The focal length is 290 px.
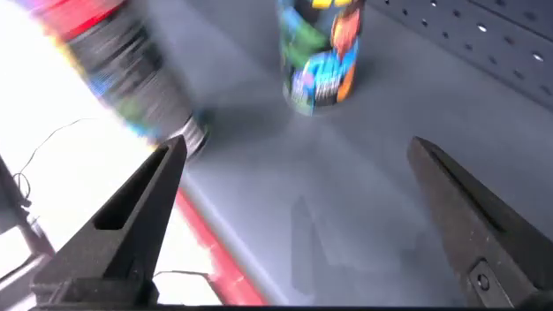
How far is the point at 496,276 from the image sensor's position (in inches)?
3.01

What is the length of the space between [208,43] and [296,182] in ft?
0.658

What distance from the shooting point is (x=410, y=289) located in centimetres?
20.4

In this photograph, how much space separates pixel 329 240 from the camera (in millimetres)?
222

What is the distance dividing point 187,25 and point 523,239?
0.373m

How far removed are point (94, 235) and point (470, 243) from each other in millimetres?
107

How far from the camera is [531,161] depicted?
0.790ft

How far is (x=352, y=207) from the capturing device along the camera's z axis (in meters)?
0.232

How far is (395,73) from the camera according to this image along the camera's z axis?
0.945ft

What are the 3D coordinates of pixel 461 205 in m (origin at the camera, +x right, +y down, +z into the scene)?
(0.058, 0.016, 0.092)

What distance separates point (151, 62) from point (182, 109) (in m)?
0.048

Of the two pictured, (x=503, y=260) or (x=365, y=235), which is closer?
(x=503, y=260)

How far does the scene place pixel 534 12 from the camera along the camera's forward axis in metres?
0.230

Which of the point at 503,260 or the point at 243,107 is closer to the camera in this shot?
the point at 503,260

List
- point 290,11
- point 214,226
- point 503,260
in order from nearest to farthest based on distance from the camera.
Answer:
point 503,260 → point 290,11 → point 214,226

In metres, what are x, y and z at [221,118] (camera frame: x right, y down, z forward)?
(-0.054, -0.036, 0.284)

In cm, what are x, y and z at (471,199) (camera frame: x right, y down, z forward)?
(6.1, 1.4, 9.2)

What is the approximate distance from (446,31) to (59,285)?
346mm

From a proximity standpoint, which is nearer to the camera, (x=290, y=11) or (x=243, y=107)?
(x=290, y=11)

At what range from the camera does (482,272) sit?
82 millimetres

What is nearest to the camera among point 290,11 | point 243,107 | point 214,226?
point 290,11

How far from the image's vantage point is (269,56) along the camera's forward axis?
316mm

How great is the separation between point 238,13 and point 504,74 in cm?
28.9
